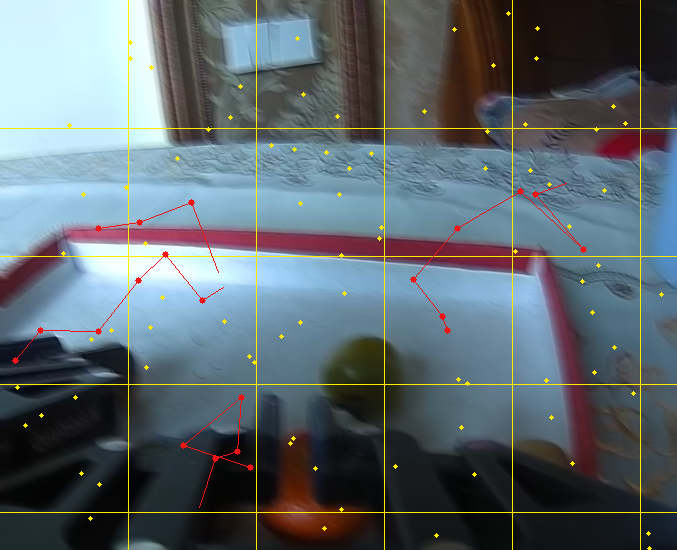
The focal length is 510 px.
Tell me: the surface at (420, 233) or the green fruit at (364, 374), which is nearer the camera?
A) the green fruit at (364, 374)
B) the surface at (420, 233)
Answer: A) the green fruit at (364, 374)
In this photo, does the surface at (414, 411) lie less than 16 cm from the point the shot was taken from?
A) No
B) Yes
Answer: A) No
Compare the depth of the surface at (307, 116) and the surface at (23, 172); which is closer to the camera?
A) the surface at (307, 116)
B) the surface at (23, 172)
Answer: B) the surface at (23, 172)
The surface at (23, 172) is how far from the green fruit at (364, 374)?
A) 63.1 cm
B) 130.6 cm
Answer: A) 63.1 cm
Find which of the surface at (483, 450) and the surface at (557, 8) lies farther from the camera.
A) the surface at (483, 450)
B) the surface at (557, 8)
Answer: B) the surface at (557, 8)
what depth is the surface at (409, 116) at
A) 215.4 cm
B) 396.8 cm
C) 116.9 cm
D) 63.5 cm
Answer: C) 116.9 cm
